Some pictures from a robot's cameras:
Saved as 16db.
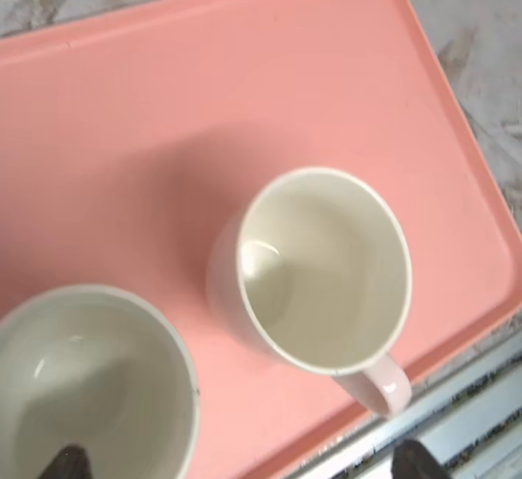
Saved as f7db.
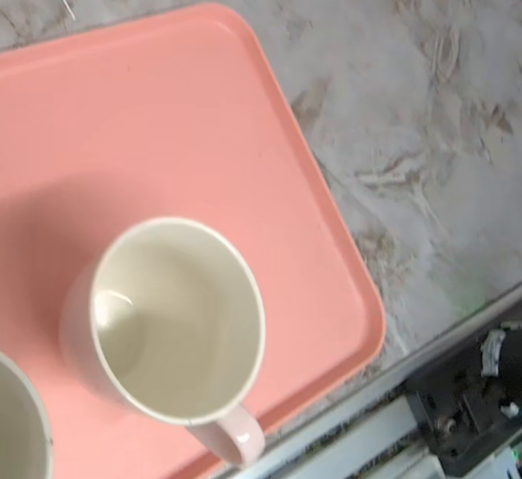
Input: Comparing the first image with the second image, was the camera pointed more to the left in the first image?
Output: yes
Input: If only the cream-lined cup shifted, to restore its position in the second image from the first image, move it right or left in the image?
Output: left
